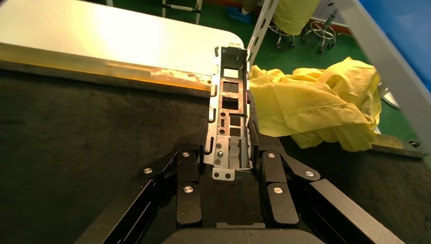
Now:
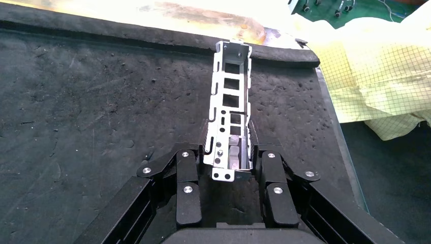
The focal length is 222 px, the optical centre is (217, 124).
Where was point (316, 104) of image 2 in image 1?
hidden
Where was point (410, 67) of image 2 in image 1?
[310, 104]
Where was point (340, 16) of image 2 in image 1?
[324, 50]
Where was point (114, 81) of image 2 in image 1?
[141, 111]
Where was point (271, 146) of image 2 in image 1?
on the gripper
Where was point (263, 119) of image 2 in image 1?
hidden
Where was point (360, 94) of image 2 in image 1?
[284, 119]
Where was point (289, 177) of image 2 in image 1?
on the gripper
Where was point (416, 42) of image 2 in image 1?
[313, 90]
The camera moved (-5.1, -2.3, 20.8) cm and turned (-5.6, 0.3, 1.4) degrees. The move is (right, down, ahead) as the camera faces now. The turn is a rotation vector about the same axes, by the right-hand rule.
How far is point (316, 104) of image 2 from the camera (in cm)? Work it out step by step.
Match in image 1: hidden, so can't triangulate
Depth by eye ≈ 23.2 cm
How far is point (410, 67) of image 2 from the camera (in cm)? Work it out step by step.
Match in image 1: (310, 104)
Lens distortion: small
With the camera's turn undone = (310, 104) rotated by (5.6, -0.3, -1.4) degrees = (309, 80)
Disparity in x = 309 − 410 = -101 px
Pixels from centre = 309 − 217 = 92 px
Depth = (focal length × move right − pixels from centre × move ahead) ÷ disparity = (222 × (-5.1) − 92 × 20.8) ÷ (-101) = (-1132.2 − 1913.6) ÷ (-101) = -3045.8 ÷ (-101) = 30.2 cm
